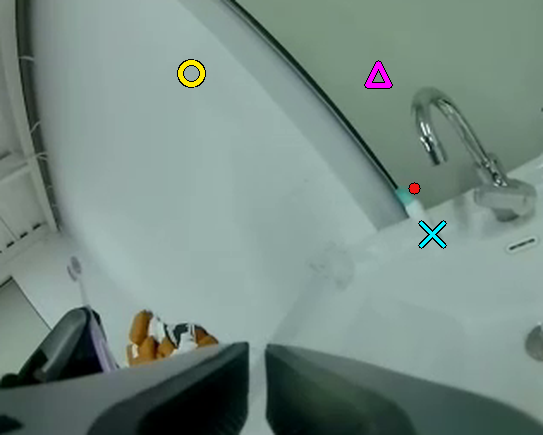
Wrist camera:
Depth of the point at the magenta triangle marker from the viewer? 54.0 centimetres
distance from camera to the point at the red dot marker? 63.7 centimetres
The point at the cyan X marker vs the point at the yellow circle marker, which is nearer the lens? The point at the cyan X marker
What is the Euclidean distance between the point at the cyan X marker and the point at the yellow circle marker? 66.3 centimetres
